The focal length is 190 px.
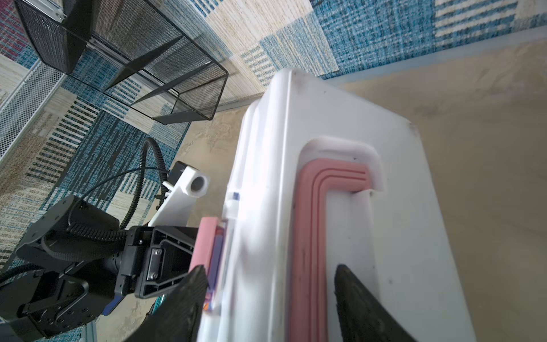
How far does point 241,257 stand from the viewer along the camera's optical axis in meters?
0.096

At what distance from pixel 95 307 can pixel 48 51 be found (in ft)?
1.504

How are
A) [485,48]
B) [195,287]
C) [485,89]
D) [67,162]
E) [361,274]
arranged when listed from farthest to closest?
[67,162]
[485,48]
[485,89]
[361,274]
[195,287]

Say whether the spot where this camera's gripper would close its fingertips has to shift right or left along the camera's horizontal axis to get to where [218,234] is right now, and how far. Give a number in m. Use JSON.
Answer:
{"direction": "left", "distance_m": 0.030}

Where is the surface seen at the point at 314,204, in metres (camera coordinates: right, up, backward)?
(0.023, -0.017, -0.100)

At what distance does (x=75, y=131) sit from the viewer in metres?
0.584

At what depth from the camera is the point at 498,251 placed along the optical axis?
157mm

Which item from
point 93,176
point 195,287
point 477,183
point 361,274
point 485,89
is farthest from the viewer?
point 93,176

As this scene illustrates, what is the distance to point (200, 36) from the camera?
437mm

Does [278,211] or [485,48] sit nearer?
[278,211]

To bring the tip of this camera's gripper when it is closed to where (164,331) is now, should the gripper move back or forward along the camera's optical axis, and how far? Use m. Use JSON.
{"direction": "back", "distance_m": 0.034}

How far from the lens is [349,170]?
0.114 metres

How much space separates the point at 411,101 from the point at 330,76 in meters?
0.178

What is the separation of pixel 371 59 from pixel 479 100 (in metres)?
0.169

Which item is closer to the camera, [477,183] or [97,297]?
[477,183]

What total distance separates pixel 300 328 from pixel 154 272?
17.8cm

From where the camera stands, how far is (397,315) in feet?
0.314

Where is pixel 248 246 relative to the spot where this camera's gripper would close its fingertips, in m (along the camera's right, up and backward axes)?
(-0.010, 0.015, -0.001)

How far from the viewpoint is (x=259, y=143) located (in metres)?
0.119

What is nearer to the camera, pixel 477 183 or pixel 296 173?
pixel 296 173

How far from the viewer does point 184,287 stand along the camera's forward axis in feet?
0.253

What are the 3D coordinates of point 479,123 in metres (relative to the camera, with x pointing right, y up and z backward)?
(0.214, 0.043, -0.197)

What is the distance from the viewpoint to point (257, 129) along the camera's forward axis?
0.128 m

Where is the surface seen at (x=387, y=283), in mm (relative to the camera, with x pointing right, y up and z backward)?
(61, -56, -100)

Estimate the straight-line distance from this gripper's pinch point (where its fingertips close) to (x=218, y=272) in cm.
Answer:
3.0

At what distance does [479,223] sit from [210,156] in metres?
0.523

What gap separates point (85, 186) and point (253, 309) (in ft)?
2.571
